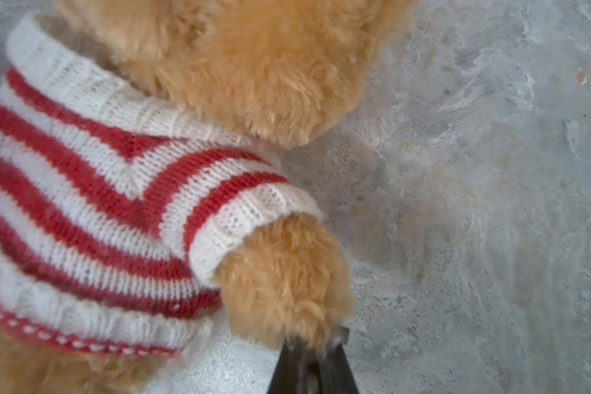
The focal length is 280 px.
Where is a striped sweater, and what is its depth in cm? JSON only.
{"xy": [114, 194], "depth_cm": 8.9}
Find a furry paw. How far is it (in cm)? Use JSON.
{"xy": [282, 279], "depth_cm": 7.8}
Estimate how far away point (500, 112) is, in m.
0.188
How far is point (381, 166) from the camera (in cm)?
18.7
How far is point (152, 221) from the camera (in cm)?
9.0
